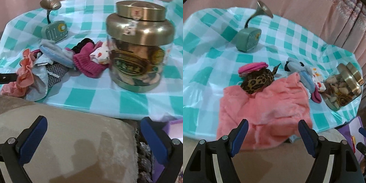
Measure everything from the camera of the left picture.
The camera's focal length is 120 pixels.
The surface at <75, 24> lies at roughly 54.9 cm from the camera.
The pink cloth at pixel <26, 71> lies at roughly 22.4 cm from the camera.
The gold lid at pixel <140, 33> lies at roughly 14.1 cm from the camera.
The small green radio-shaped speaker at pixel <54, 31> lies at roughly 43.9 cm from the camera.
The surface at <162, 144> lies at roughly 6.6 cm from the camera.
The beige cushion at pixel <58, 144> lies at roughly 15.3 cm from the camera.
